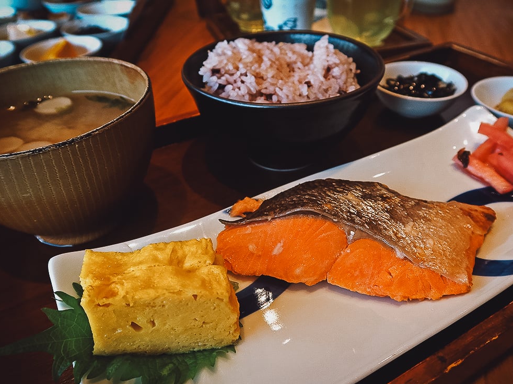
The 3D distance between the salmon skin at (x=387, y=222) and the grilled salmon fillet at (x=359, y=240) comes to 1.5 cm.
Between the grilled salmon fillet at (x=359, y=240) and the point at (x=462, y=165), the lens is nearest to the grilled salmon fillet at (x=359, y=240).
The distance from the camera to the salmon skin at (x=387, y=222) is 20.6 cm.
